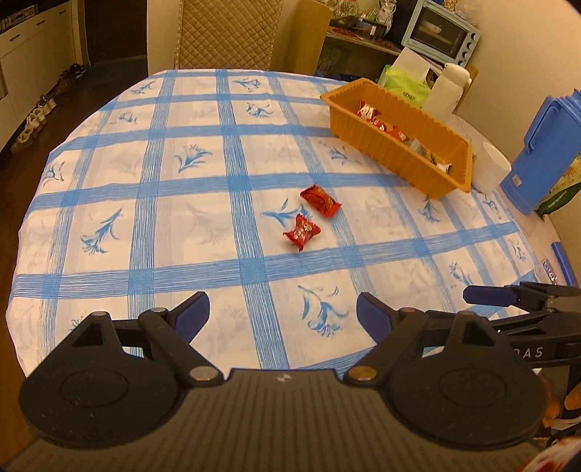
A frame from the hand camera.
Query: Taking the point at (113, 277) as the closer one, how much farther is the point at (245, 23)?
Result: About 655 mm
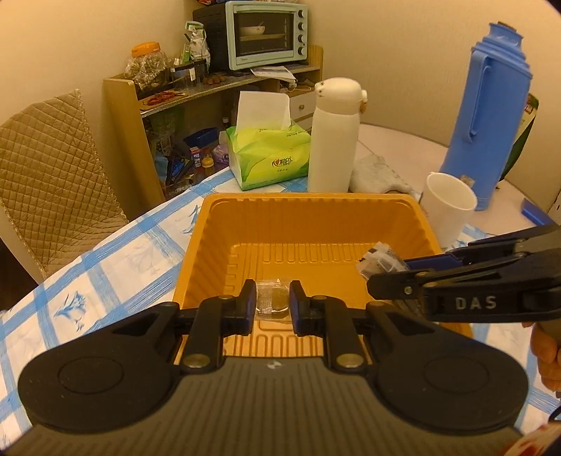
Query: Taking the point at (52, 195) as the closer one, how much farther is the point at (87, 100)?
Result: About 104 mm
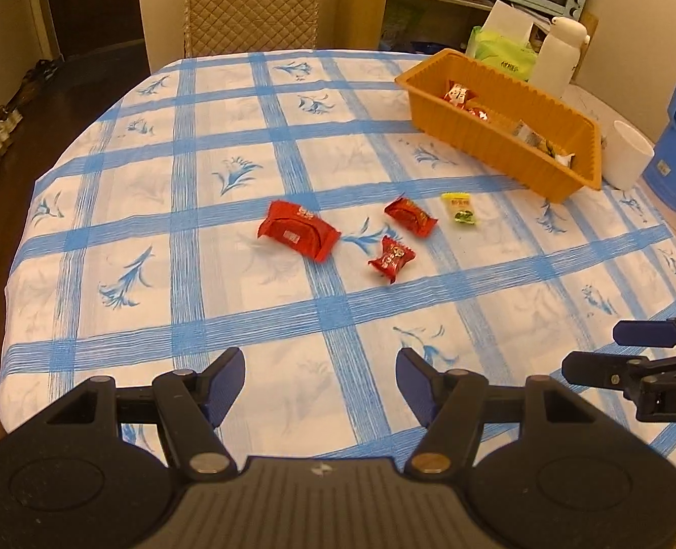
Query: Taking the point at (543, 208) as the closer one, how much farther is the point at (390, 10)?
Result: About 767 mm
